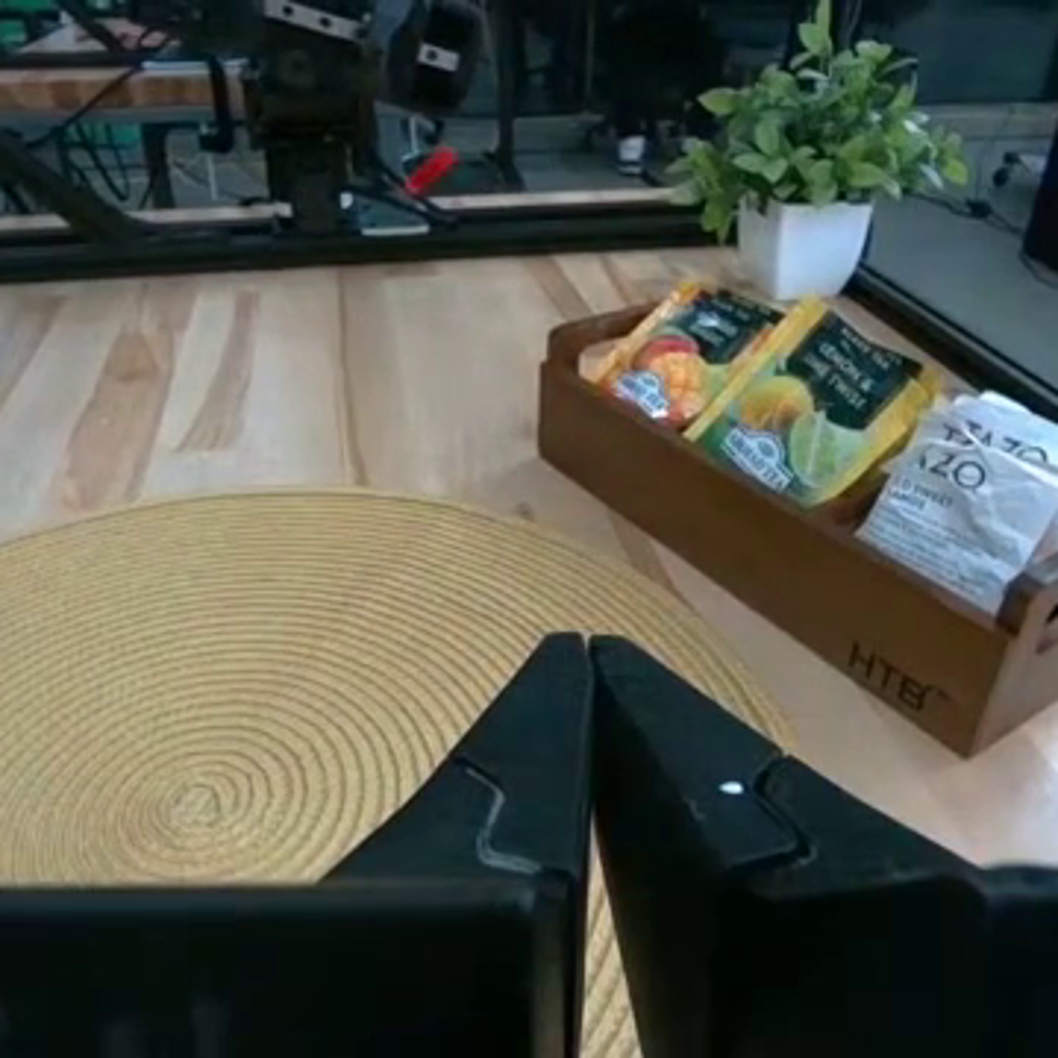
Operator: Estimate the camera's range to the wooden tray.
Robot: 11.6 inches.
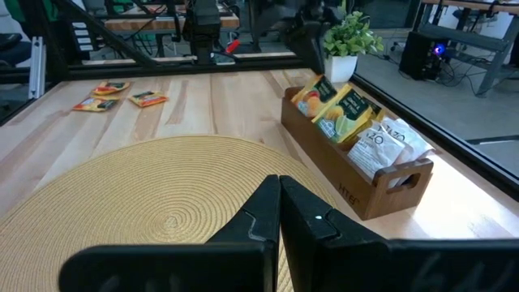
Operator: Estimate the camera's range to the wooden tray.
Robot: 11.1 inches.
